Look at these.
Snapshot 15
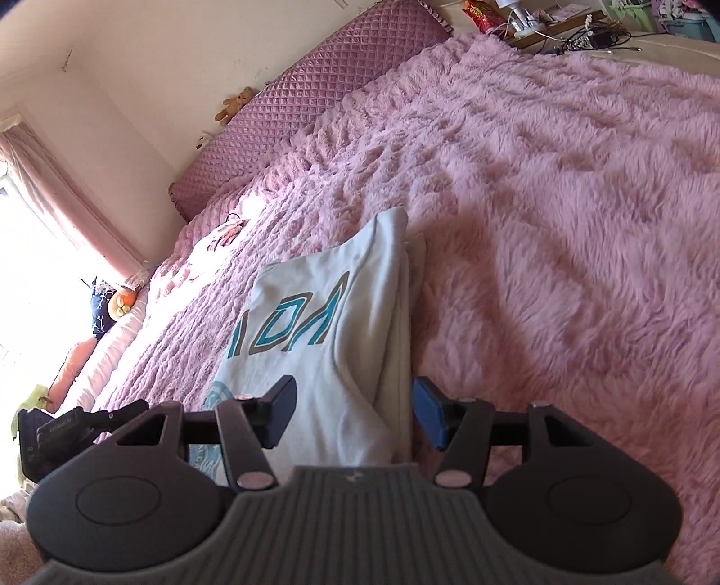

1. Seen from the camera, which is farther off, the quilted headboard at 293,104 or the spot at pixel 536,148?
the quilted headboard at 293,104
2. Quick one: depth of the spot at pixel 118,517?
roughly 1.5 inches
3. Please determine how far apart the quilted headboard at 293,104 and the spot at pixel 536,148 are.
roughly 66.9 inches
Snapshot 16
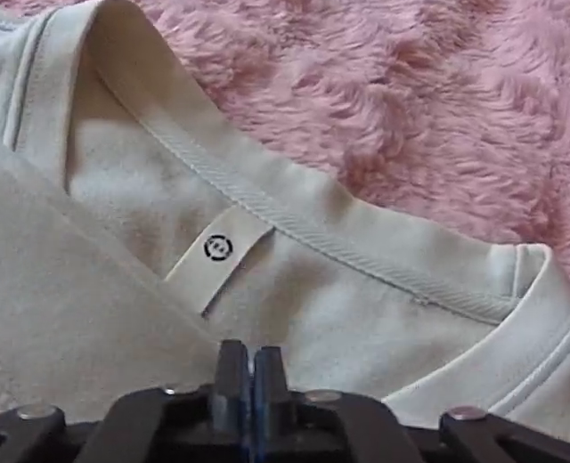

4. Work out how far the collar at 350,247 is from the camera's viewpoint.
roughly 7.4 inches
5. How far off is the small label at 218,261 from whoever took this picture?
roughly 6.8 inches
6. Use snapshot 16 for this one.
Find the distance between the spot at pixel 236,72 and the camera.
roughly 9.6 inches
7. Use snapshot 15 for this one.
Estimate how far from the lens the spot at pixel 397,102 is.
roughly 44.7 inches
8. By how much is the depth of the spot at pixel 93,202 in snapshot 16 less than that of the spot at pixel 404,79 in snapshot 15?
36.9 inches
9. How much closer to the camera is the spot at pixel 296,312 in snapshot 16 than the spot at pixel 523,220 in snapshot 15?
1.8 inches
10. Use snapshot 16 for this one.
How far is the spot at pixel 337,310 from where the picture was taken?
roughly 6.8 inches
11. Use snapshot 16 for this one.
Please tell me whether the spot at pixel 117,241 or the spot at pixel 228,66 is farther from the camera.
the spot at pixel 228,66
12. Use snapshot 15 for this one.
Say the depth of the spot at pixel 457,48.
roughly 38.1 inches
